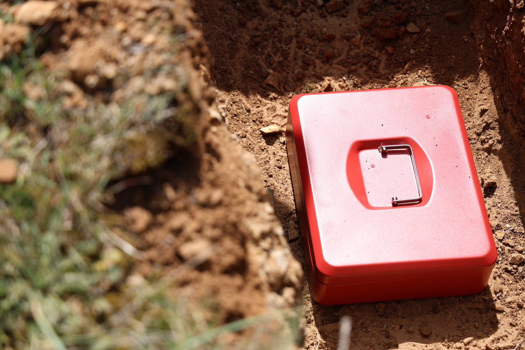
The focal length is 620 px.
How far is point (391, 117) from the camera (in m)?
0.730
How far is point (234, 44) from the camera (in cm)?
88.2
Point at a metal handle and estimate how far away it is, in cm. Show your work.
Position in the image: (409, 149)
Edges: (395, 145), (414, 202)
Size in the image = √((414 − 395)² + (202 − 145)²) = 60 px
Actual size ≈ 7.1 cm
Distance = focal length × actual size / size in the image = 620 × 7.1 / 60 = 73.4 cm
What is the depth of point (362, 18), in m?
0.906
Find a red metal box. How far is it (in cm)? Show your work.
Position in the image: (387, 195)
Edges: (339, 92), (434, 295)
Size in the image = √((434 − 339)² + (295 − 92)²) = 224 px
Actual size ≈ 25.7 cm
Distance = focal length × actual size / size in the image = 620 × 25.7 / 224 = 71.1 cm
